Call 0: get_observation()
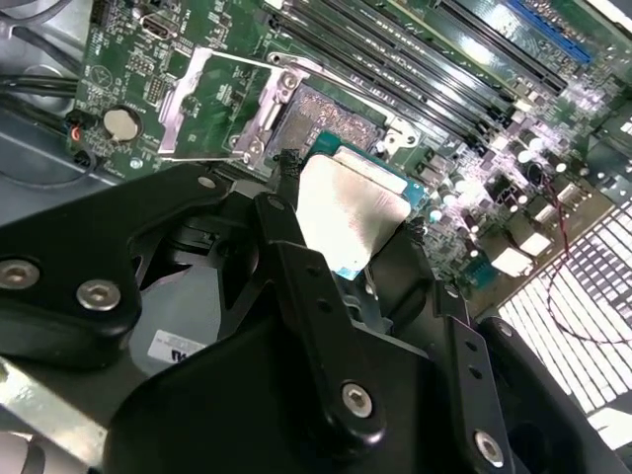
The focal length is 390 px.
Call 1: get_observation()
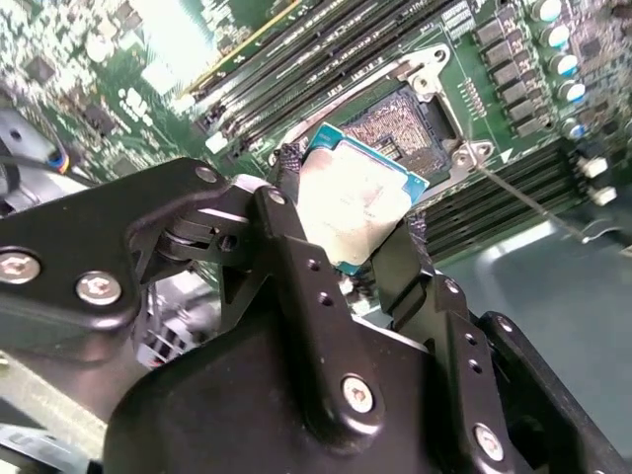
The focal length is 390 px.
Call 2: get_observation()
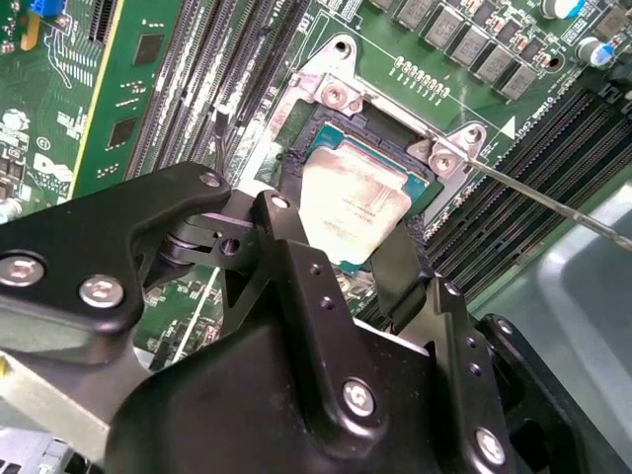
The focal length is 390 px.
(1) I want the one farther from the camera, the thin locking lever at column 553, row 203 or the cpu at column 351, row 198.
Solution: cpu
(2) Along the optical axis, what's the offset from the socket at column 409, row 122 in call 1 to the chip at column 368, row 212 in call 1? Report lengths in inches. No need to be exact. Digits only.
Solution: -2
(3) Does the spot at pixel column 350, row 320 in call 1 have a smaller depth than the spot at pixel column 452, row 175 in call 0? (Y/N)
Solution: Y
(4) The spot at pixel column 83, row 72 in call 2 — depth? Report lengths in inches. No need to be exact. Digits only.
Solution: 5
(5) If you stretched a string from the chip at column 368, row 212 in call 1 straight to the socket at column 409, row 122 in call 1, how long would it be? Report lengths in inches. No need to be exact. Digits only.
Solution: 3
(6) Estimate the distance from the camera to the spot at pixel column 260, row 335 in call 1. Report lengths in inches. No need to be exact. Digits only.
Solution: 3
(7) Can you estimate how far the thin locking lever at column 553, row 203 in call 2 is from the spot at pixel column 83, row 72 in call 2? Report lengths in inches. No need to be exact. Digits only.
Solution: 6
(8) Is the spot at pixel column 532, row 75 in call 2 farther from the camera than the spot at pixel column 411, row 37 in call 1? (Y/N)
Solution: N
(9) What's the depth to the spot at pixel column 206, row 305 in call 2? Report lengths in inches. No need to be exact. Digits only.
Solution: 8
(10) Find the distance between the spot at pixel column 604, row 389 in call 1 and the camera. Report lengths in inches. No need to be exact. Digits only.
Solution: 6
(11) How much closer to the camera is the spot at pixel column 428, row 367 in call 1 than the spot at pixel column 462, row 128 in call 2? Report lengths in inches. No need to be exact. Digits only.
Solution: 2
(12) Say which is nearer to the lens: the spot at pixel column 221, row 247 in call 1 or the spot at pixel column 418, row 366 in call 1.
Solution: spot at pixel column 418, row 366 in call 1
